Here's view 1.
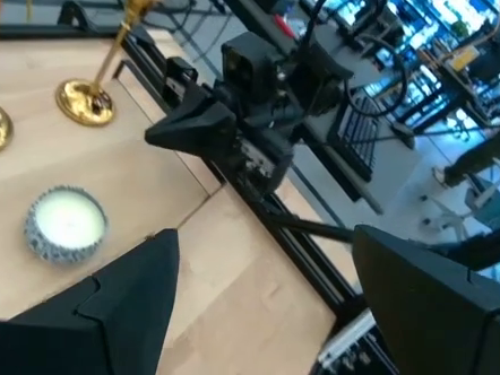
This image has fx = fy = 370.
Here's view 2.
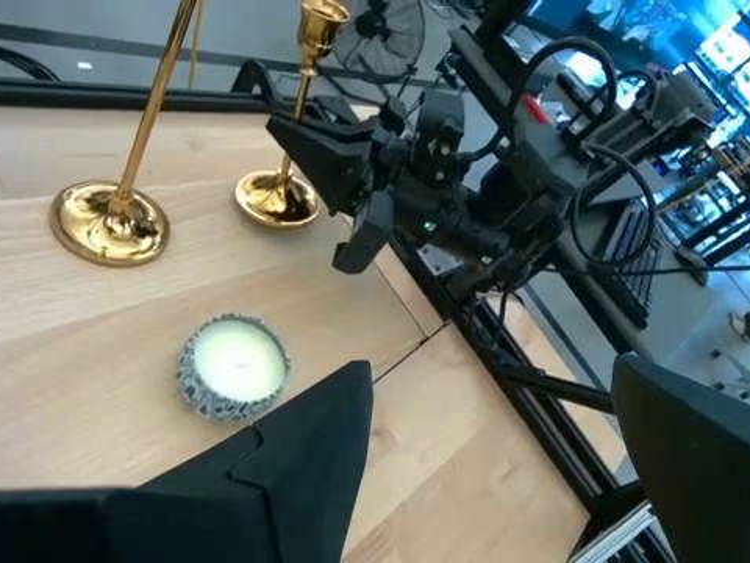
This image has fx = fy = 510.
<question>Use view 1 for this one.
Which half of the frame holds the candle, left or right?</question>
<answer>left</answer>
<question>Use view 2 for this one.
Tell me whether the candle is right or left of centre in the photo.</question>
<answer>left</answer>
